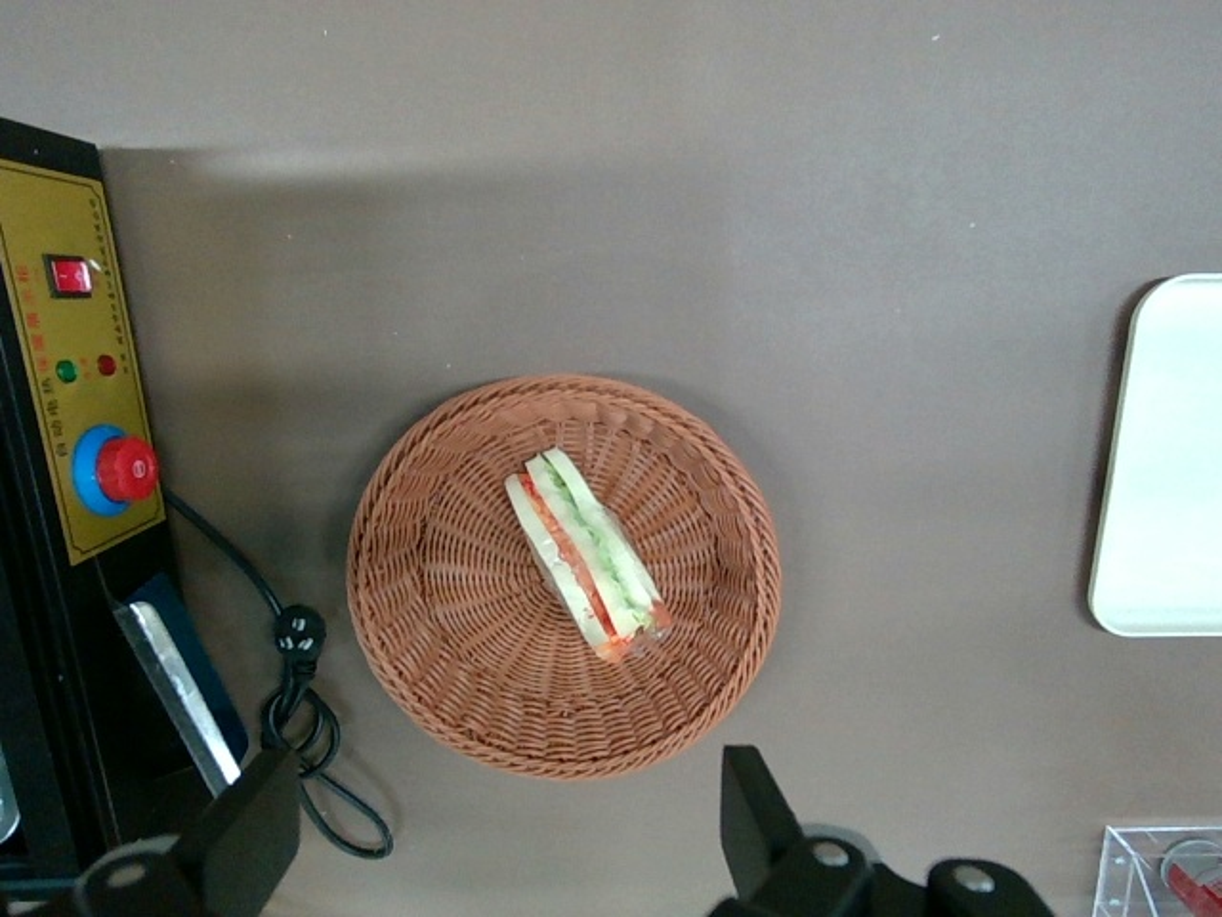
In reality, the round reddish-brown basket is 290 mm wide.
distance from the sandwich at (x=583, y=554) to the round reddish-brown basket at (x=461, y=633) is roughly 156 mm
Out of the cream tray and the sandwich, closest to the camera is the sandwich.
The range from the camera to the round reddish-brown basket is 551 mm.
